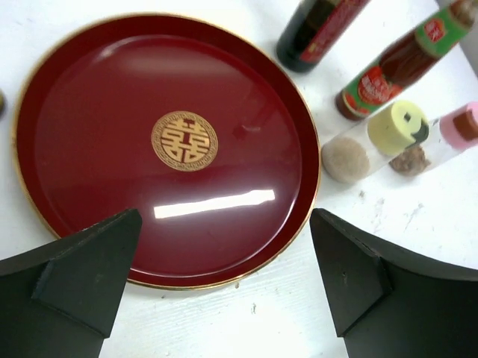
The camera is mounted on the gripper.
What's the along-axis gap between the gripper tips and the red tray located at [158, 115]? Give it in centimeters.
17.2 cm
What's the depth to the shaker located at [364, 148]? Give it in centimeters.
30.7 cm
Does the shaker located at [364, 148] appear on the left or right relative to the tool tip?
right
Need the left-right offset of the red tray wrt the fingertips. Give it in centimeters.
left by 7.5 cm
